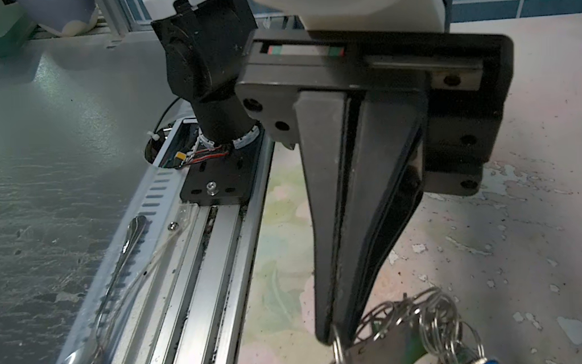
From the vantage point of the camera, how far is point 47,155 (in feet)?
1.661

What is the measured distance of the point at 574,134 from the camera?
381mm

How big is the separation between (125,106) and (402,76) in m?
0.507

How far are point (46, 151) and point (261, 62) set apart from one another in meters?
0.463

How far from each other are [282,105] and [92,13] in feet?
2.406

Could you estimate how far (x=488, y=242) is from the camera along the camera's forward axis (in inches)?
12.32

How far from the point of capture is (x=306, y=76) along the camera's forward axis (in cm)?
13.0

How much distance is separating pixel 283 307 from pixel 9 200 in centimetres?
33.3

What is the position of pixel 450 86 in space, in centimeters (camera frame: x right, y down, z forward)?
(5.3, -2.9, 12.1)

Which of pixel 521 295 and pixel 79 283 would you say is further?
pixel 79 283

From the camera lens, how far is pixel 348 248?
0.368ft

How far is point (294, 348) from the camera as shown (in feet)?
0.946

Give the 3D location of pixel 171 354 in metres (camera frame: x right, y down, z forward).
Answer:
(-0.089, 0.125, 0.311)

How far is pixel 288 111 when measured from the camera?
5.39 inches

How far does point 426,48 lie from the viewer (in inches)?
4.85

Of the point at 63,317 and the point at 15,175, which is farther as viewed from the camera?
the point at 15,175

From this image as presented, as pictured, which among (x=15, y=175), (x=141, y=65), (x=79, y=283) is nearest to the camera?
(x=79, y=283)

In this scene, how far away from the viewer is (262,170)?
0.431 meters

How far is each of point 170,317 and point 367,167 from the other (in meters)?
0.266

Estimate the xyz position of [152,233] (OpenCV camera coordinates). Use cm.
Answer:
(-12.8, 4.8, 39.3)

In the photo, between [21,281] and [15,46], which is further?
[15,46]

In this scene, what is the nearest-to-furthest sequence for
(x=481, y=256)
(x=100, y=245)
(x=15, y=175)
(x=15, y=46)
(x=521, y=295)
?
(x=521, y=295)
(x=481, y=256)
(x=100, y=245)
(x=15, y=175)
(x=15, y=46)

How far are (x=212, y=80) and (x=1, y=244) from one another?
25.4 centimetres
